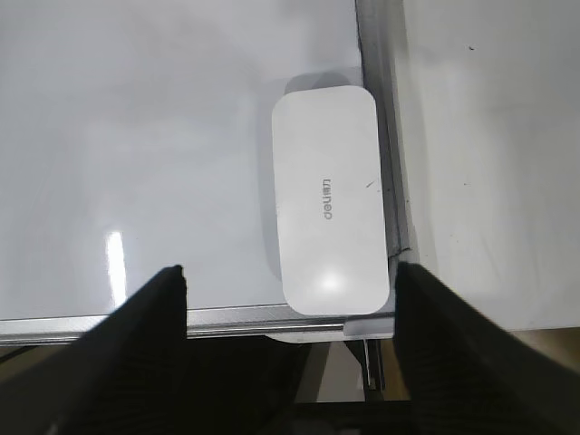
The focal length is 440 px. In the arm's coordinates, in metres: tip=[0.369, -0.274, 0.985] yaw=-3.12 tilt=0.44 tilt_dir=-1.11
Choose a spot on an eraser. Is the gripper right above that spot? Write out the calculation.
Eraser: pixel (326, 213)
Spot straight below the gripper: (330, 235)
Offset right in the image ~ -0.003 m
Offset up in the image ~ 0.013 m
Image right, in the arm's axes = (cos(yaw), sin(yaw)) = (cos(-3.12), sin(-3.12)) = (-1.000, -0.022)
Image up, in the arm's axes = (-sin(yaw), cos(yaw)) = (0.022, -1.000)
Move = offset right * image right + offset up * image up = -0.003 * (-1.000, -0.022) + 0.013 * (0.022, -1.000) = (0.003, -0.013) m
New position = tip + move = (0.369, -0.274) + (0.003, -0.013) = (0.372, -0.287) m
Length of the move = sqrt(0.003**2 + (-0.013)**2) = 0.013 m
Lined up (within 0.02 m)? 0.013 < 0.02, so yes
